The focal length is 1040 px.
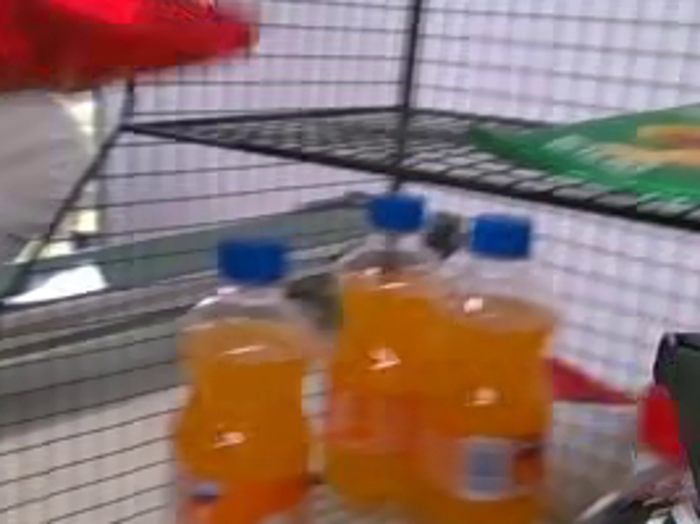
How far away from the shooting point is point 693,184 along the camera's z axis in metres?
0.291

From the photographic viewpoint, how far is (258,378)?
1.394 ft

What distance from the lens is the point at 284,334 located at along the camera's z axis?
43.0cm

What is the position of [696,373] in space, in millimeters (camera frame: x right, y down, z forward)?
(33, 11, 104)

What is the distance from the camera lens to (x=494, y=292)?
50.0cm

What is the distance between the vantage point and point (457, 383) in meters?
0.494

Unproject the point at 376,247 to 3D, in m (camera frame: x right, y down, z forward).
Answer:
(0.012, -0.007, 0.531)

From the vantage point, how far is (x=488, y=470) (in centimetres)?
48.7

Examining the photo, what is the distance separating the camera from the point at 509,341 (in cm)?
48.8

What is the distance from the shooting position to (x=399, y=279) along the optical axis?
0.523 metres

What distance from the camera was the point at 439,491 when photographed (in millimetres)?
497

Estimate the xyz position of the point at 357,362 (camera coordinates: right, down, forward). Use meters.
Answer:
(0.003, 0.050, 0.519)
